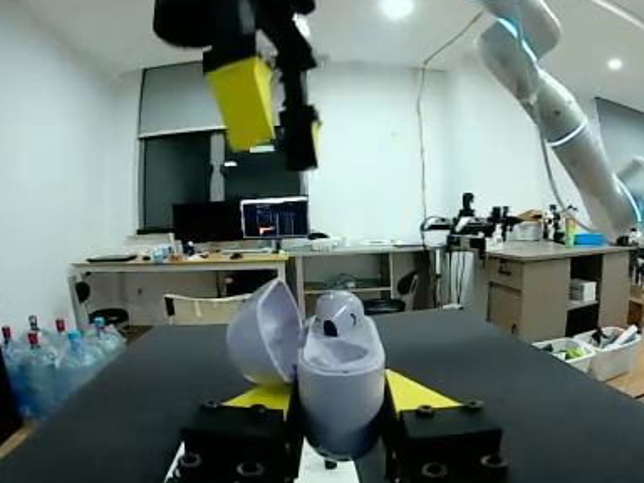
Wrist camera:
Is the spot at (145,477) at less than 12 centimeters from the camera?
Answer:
No
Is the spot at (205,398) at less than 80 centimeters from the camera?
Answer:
Yes
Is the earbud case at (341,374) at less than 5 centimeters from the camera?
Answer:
No
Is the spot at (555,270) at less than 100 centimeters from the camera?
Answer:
No
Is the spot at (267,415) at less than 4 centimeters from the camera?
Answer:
No
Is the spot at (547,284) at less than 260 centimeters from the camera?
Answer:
Yes
